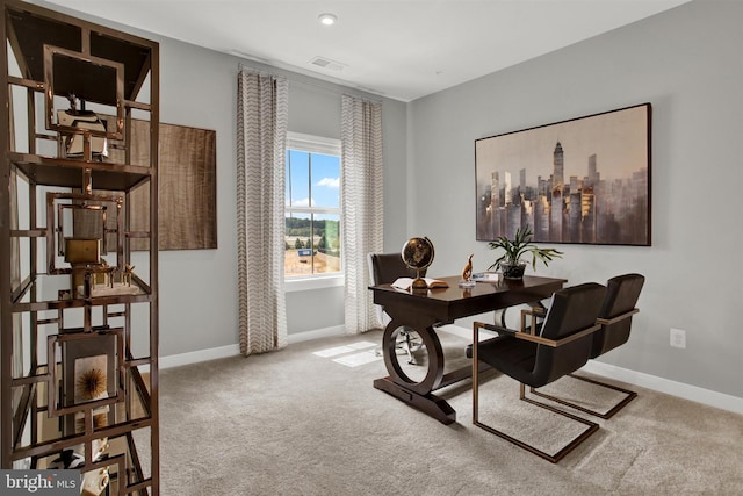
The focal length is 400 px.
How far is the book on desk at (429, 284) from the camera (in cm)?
276.6
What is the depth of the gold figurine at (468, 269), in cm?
303.1
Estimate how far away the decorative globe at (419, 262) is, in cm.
269.3
